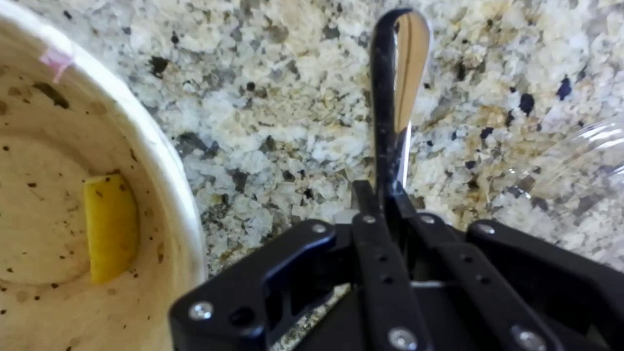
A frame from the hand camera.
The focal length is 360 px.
Need to know the nearer one: the surface at (146, 96) or the surface at (523, 179). Format: JSON
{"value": "surface at (146, 96)"}

How far off is the surface at (445, 216) from whoever took this picture in centimetres? Format: JSON
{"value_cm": 22}

For this image, determine the depth of the surface at (147, 109). Give it in centimetres. Format: JSON
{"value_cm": 19}

How much is the distance from the surface at (147, 109) to the surface at (445, 216) in centimetres? Format: JSON
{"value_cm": 18}

Need depth of the surface at (5, 281) from the camera. Give it in centimetres. Format: JSON
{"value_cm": 20}

